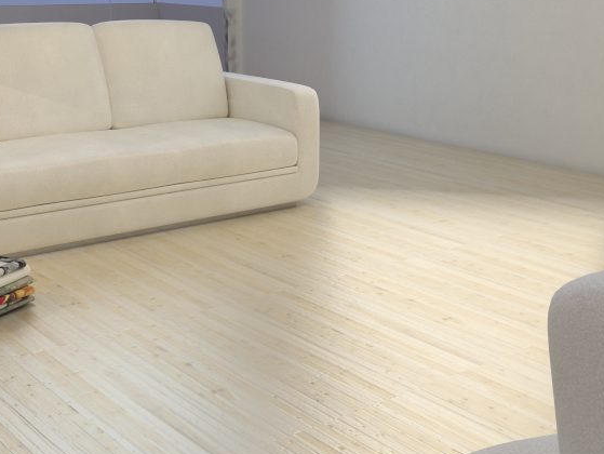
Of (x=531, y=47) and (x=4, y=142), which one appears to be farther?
(x=531, y=47)

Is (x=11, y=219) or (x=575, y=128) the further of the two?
(x=575, y=128)

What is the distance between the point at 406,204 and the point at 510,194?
606 mm

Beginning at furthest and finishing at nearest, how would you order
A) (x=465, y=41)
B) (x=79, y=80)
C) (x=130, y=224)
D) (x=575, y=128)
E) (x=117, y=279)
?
(x=465, y=41)
(x=575, y=128)
(x=79, y=80)
(x=130, y=224)
(x=117, y=279)

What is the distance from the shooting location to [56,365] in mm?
2805

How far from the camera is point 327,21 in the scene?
7.02 meters

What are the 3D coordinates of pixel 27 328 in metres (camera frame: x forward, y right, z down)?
(3.10, -0.88, 0.32)

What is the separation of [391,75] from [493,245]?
2830 millimetres

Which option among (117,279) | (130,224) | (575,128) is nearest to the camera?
(117,279)

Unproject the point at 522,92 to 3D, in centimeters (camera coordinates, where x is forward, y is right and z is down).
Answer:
(570, 132, -80)

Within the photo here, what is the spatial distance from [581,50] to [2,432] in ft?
13.1

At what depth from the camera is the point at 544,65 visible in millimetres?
5540

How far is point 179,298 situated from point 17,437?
105 centimetres

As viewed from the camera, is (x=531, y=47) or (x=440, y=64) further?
(x=440, y=64)

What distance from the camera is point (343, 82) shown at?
7.00 meters

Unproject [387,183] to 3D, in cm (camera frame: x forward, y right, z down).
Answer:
(513, 46, -23)

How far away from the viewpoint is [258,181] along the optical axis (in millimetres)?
4436

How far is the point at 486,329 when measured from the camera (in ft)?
10.1

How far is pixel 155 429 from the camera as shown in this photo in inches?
95.2

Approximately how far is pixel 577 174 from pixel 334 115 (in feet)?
7.48

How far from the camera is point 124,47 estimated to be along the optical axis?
4589 mm

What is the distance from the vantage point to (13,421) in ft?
8.10

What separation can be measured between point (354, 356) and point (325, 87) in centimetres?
454
